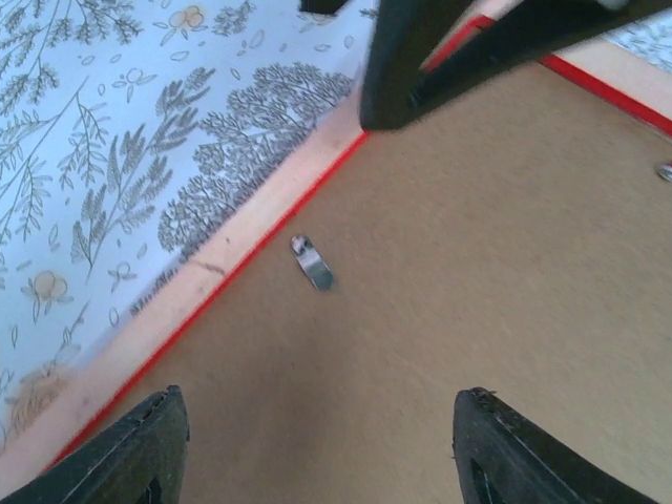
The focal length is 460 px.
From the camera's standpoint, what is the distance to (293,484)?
14.7 centimetres

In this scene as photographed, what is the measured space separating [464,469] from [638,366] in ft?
0.301

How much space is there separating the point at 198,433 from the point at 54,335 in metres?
0.079

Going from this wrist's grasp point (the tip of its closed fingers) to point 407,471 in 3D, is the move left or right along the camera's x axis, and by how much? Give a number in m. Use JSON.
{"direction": "right", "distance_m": 0.026}

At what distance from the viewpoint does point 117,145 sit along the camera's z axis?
20.4cm

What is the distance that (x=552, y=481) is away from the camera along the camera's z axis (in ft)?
0.194

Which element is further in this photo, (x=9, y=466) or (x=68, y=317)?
(x=68, y=317)

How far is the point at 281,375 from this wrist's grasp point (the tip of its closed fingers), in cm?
6.4

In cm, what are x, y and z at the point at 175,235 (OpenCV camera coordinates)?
(-6.8, -0.7, 18.8)

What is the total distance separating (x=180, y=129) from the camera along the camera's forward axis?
20.3cm

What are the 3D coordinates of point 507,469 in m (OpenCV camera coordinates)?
(0.026, 0.033, 0.071)

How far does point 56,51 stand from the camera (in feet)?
0.735

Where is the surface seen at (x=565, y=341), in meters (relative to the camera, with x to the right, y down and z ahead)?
(0.075, 0.029, 0.152)

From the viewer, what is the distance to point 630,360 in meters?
0.149

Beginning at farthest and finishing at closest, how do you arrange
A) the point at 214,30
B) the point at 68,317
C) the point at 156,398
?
the point at 214,30 → the point at 68,317 → the point at 156,398

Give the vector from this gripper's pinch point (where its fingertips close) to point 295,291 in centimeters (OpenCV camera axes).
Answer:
(-1.1, -2.0, 7.0)

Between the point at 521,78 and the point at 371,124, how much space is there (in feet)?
0.284

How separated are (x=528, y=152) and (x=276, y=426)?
5.26 inches

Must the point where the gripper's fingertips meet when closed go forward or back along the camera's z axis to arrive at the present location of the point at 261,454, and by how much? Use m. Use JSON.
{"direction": "forward", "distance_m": 0.055}

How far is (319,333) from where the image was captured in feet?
0.524

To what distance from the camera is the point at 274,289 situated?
16.6cm

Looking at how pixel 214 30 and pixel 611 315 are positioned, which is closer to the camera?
pixel 611 315

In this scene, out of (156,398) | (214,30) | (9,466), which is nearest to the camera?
(156,398)

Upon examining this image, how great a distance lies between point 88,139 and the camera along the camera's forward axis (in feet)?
0.677

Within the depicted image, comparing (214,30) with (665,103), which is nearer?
(665,103)

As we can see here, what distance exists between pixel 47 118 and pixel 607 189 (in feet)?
0.805
